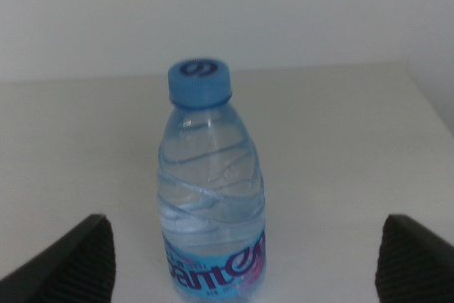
Input: how far left-right is the bottle at [208, 184] relative to the hand
Output: 15 mm left.
Input: Depth reading at the bottle at [208, 184]?
Output: Roughly 226 mm.
